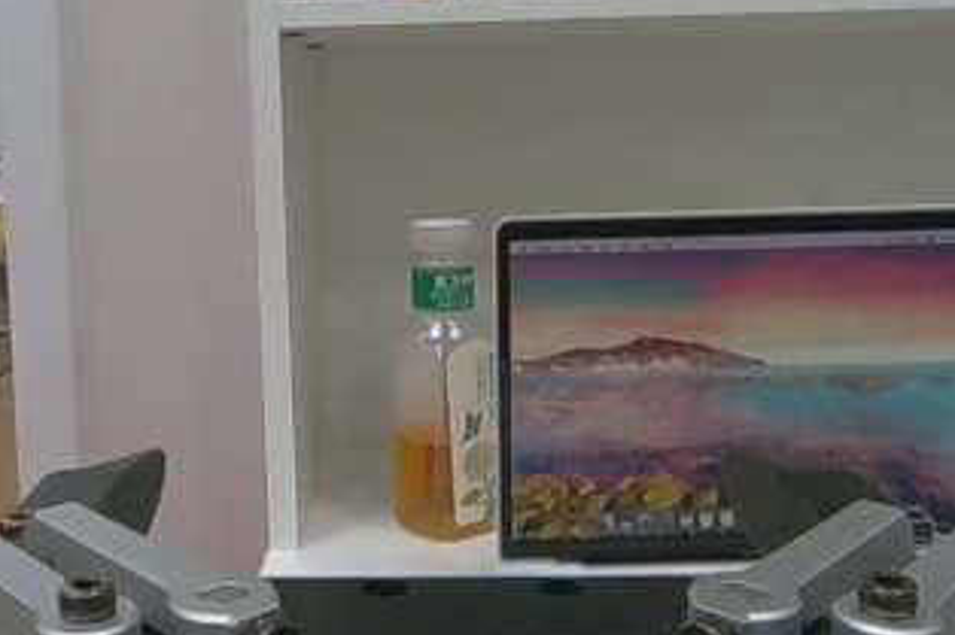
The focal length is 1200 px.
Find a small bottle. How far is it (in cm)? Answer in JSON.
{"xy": [445, 381], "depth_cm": 74.7}
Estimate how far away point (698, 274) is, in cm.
64.5
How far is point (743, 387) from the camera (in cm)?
66.0
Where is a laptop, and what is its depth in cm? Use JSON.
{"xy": [722, 378], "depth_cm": 65.9}
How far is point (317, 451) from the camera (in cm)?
90.7
